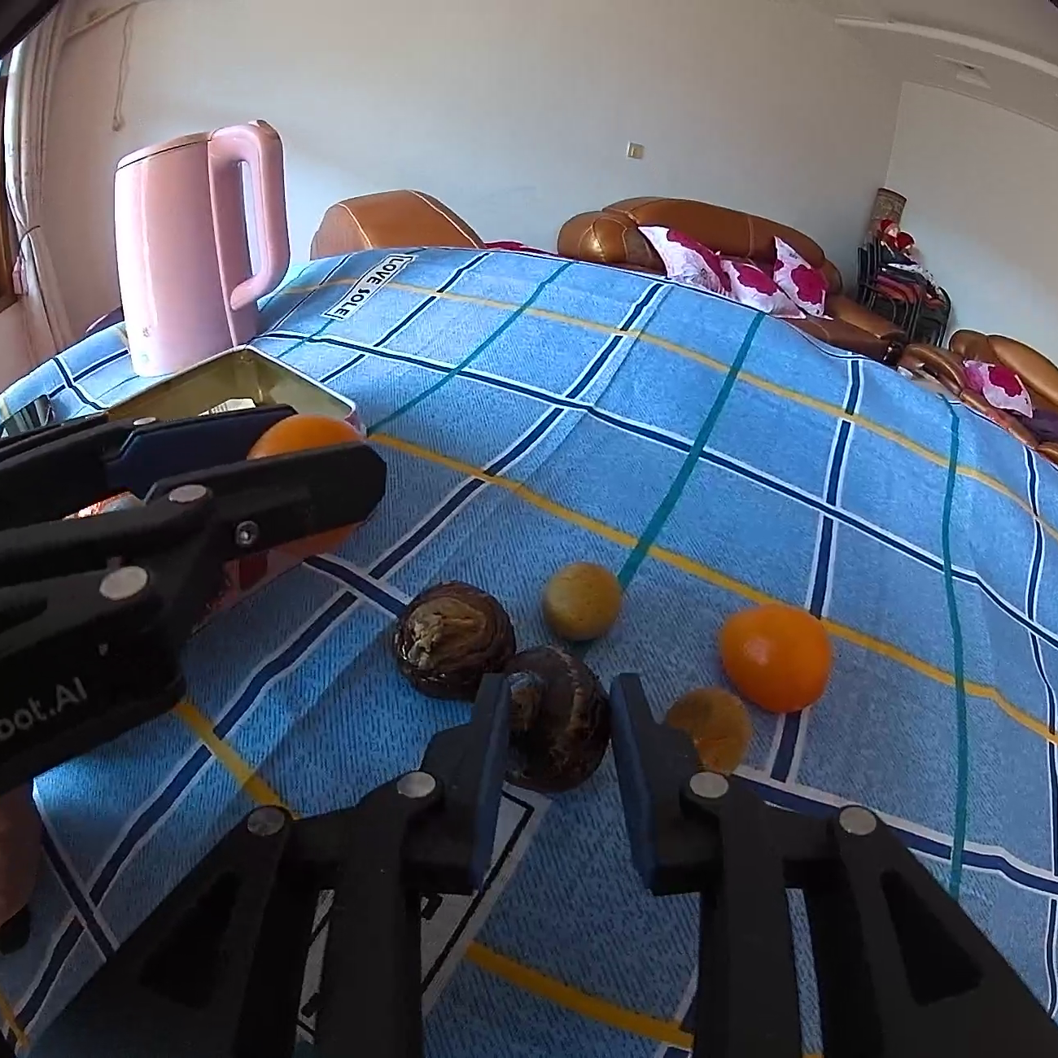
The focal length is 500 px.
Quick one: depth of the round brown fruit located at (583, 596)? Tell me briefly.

Somewhere near 15.9 centimeters.

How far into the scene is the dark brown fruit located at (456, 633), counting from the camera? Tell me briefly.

Approximately 13.9 centimeters.

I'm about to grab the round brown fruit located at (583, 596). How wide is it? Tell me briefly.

Approximately 2.6 centimeters.

